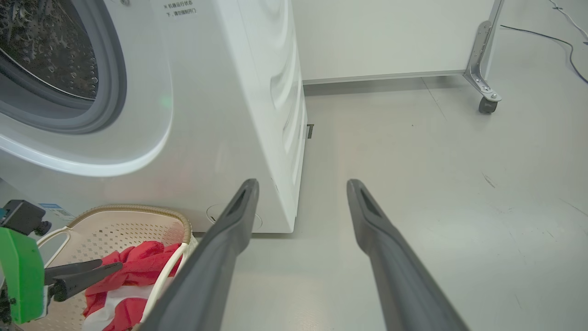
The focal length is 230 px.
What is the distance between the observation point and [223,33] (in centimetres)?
21.7

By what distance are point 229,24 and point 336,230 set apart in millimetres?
416

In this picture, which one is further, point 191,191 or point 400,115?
point 400,115

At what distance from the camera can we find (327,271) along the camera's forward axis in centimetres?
43.7

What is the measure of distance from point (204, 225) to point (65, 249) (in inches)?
9.93

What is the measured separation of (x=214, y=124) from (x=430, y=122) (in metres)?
0.69

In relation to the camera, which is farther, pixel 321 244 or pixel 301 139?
pixel 301 139

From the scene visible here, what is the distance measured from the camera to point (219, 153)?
32.6cm

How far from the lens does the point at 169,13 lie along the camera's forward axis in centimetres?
20.6

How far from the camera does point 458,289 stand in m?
0.38

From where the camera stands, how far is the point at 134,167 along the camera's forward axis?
0.37 meters

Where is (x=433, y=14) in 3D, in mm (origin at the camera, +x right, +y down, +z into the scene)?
(428, -496, 659)

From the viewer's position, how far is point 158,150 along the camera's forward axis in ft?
1.09

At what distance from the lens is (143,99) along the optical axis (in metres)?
0.29

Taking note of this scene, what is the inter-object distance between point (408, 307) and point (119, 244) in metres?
0.61

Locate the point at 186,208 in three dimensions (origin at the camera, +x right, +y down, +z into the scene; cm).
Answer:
(-20.4, 5.5, 43.4)

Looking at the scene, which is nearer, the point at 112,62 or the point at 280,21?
the point at 112,62
